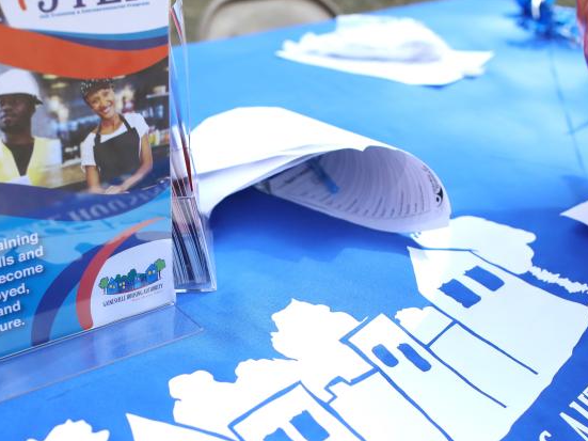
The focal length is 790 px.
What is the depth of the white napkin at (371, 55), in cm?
108.3
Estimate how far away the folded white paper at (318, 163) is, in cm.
70.2
